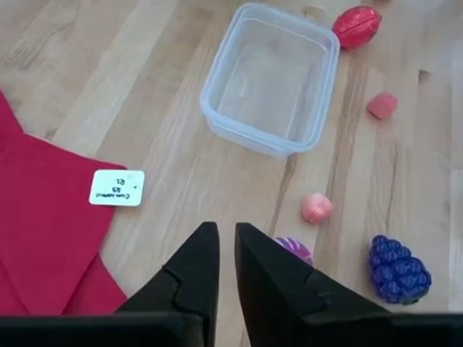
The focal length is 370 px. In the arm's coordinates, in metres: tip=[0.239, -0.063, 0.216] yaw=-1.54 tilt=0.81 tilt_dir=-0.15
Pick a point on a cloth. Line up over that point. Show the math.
Cloth: at (15, 226)
Going straight down, the gripper lands at: (159, 313)
Error right in the picture ≈ -0.128 m
Error up in the picture ≈ 0.068 m
Picture right, in the arm's axes = (cos(yaw), sin(yaw)) = (cos(-1.54), sin(-1.54)) = (0.031, -1.000)
Picture up, in the arm's axes = (-sin(yaw), cos(yaw)) = (1.000, 0.031)
Move = error right × picture right + error up × picture up = -0.128 × (0.031, -1.000) + 0.068 × (1.000, 0.031) = (0.064, 0.130) m
Goal = tip + move = (0.239, -0.063) + (0.064, 0.130) = (0.303, 0.067) m
Distance to move = √(0.064² + 0.130²) = 0.145 m
Lined up before moving (within 0.02 m)? 0.145 ≥ 0.02, so no
